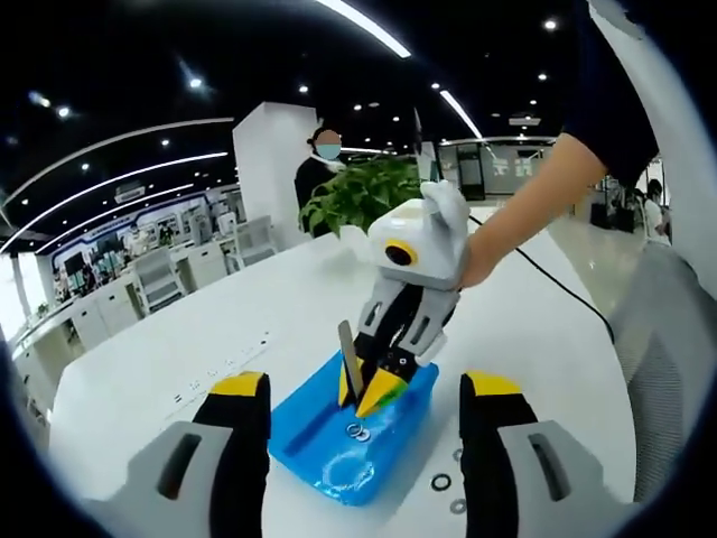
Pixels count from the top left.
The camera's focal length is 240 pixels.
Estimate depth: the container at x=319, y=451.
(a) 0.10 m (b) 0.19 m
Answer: b
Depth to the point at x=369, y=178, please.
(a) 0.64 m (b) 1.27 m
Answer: a
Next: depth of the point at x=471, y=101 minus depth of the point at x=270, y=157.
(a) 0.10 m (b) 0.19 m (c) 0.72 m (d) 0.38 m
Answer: c
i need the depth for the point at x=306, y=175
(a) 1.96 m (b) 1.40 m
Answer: b
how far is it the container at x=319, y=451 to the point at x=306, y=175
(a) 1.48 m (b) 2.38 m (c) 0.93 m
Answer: a
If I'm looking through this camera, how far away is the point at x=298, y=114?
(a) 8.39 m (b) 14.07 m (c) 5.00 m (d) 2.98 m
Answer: d
